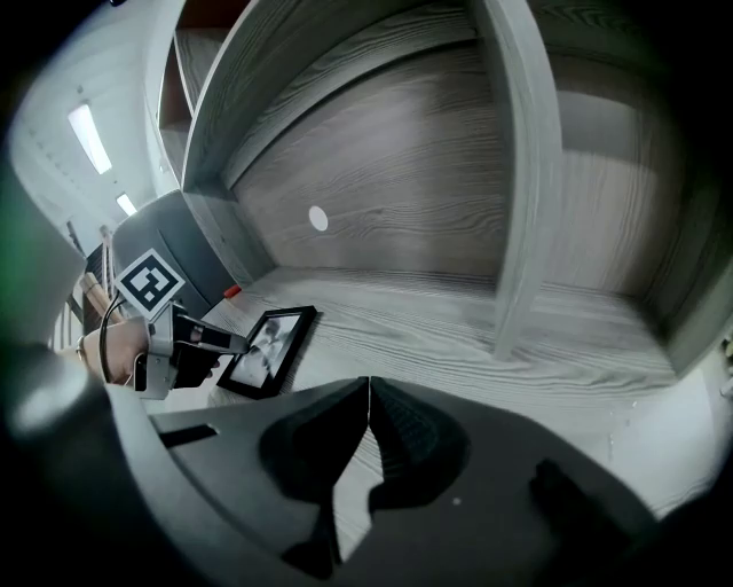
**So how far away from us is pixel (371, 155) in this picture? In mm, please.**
Roughly 189 mm.

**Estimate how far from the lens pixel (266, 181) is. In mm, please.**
Close to 302 mm.

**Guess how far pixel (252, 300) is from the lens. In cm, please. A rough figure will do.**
Roughly 38 cm.

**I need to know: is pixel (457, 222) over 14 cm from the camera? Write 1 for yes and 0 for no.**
1

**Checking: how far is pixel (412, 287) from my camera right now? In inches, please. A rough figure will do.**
Depth: 10 in.

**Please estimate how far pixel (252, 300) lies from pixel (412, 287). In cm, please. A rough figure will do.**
I get 38 cm.

